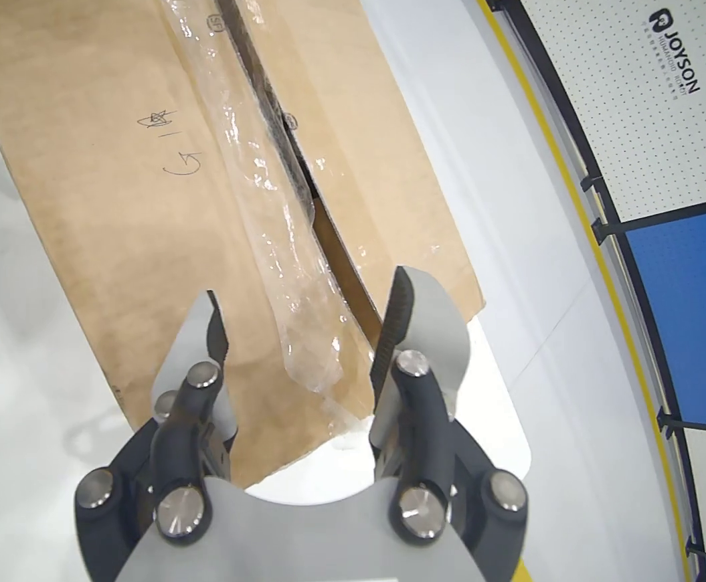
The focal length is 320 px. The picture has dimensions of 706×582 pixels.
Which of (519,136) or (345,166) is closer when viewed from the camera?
(345,166)

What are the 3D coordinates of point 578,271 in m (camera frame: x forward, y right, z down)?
(1.850, 1.222, -0.093)

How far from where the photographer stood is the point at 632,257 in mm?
1988

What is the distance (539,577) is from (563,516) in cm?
29.4

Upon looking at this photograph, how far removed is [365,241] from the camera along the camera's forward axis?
196 millimetres

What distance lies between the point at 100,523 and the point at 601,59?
7.602 feet

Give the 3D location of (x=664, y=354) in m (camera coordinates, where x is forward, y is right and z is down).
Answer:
(2.126, 1.948, 0.409)

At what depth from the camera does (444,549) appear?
0.064 meters

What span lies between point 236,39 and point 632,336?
265.9cm

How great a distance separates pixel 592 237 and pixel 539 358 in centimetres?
88.6

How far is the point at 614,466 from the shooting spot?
6.238 feet

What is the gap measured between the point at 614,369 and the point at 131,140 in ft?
8.150

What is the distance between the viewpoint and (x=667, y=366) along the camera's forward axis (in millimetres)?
2151

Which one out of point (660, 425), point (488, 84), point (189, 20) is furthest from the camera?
point (660, 425)

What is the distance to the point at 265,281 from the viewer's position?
17.5 centimetres

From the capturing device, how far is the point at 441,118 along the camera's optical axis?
1.369 metres

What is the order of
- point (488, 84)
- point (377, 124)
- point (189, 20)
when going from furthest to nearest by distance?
point (488, 84) > point (377, 124) > point (189, 20)

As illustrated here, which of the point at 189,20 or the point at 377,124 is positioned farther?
the point at 377,124

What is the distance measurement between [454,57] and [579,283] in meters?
1.334

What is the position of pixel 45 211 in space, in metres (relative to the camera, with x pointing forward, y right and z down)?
(0.131, -0.143, -0.036)

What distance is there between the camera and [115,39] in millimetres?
146

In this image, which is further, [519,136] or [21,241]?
[519,136]

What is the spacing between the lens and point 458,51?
1476 mm
